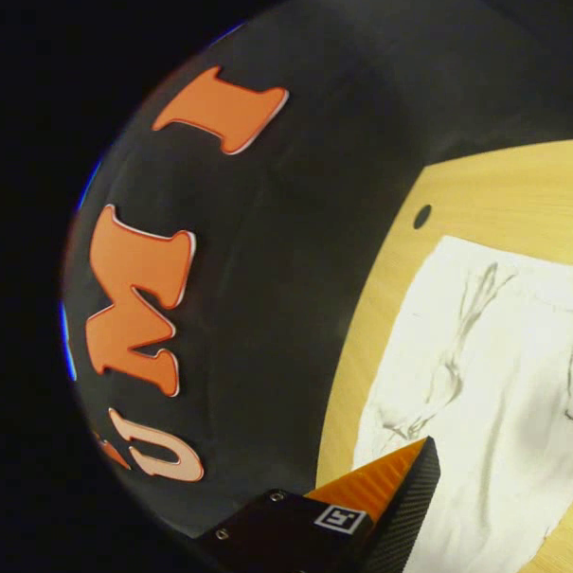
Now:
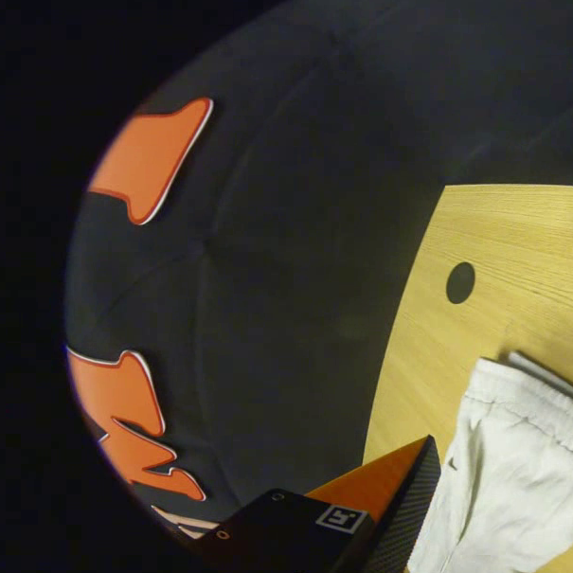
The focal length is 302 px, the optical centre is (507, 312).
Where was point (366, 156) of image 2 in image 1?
[374, 142]
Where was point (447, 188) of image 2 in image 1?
[427, 167]
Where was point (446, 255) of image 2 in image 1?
[419, 206]
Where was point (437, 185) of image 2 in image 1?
[419, 166]
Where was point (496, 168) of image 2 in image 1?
[463, 156]
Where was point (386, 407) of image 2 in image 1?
[363, 327]
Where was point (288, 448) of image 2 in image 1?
[277, 348]
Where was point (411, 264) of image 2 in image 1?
[396, 218]
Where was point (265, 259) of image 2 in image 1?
[301, 195]
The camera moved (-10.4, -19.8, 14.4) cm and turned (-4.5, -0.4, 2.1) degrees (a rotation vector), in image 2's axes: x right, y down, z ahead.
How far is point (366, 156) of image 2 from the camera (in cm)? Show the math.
Same point in image 1: (374, 142)
Lens distortion: too large to triangulate
Estimated depth ≈ 32.4 cm
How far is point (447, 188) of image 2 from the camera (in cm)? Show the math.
Same point in image 1: (427, 167)
Lens distortion: too large to triangulate
Estimated depth ≈ 46.4 cm
